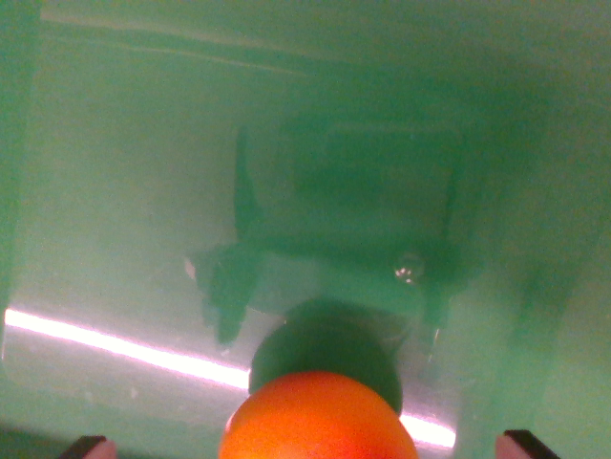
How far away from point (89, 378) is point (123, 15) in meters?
0.117

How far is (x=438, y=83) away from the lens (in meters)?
0.176

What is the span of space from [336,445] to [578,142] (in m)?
0.113

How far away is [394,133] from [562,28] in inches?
2.21

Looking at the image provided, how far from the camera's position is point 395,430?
161 millimetres

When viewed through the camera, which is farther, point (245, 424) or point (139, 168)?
point (139, 168)

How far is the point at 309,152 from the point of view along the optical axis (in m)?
0.181

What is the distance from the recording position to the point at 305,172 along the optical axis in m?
0.182

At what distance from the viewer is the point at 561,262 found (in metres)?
0.183

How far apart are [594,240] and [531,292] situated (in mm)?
24

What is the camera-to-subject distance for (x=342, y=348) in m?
0.191

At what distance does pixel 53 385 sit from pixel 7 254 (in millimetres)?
46

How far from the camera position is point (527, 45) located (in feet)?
0.567

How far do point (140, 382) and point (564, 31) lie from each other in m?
0.172

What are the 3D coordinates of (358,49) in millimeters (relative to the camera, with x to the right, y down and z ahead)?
(15, -56, 175)

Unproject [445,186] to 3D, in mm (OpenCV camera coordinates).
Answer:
(42, -15, 181)

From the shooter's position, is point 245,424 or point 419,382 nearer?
point 245,424

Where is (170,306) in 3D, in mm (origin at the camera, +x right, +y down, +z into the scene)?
(-46, 23, 191)

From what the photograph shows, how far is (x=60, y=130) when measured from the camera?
183 mm

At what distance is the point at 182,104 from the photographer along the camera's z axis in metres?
0.180
